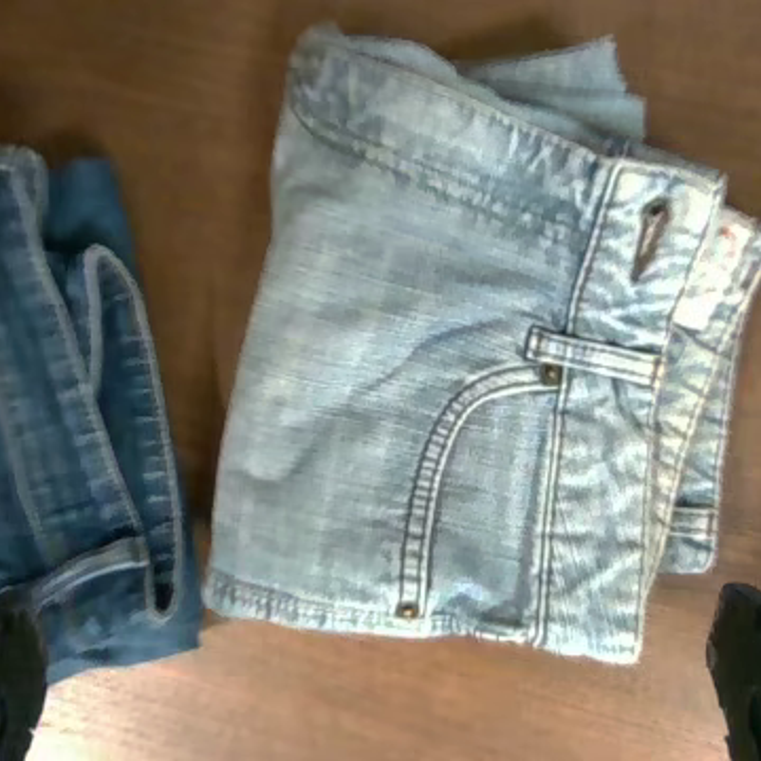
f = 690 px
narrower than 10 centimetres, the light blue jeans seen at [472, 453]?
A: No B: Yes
A
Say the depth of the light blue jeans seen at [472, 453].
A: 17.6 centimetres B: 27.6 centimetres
B
